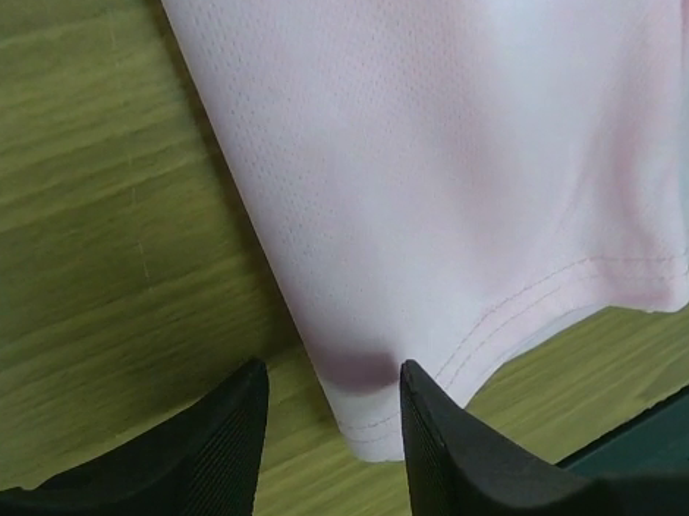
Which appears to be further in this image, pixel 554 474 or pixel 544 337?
pixel 544 337

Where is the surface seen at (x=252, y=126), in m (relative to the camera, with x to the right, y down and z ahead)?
(-0.018, -0.026, 0.118)

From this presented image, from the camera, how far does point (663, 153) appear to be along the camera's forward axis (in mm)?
162

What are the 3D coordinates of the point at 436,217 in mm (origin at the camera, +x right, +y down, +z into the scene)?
(24, -10, 149)

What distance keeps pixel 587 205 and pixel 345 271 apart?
81mm

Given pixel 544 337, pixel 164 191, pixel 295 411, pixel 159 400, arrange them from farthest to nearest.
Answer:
pixel 544 337
pixel 295 411
pixel 159 400
pixel 164 191

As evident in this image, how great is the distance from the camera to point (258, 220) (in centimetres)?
12.9

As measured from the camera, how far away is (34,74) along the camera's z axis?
10.1 cm

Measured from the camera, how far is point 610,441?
0.280 metres

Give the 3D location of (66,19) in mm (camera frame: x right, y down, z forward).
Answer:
(-47, -40, 100)

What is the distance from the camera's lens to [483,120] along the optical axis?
0.462ft

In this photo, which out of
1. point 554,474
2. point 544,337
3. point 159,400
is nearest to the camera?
point 554,474

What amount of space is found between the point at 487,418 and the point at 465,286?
0.257 feet

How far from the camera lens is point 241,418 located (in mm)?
110

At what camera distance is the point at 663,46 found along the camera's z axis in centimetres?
15.1

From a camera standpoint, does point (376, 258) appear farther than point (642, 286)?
No

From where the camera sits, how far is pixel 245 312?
0.471 ft

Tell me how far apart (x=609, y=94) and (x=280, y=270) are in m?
0.101

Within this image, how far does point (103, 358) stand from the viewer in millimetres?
131

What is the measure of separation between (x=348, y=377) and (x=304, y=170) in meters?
0.061

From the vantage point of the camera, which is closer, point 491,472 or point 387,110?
point 491,472

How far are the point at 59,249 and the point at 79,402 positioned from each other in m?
0.040

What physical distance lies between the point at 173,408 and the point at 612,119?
0.466 ft
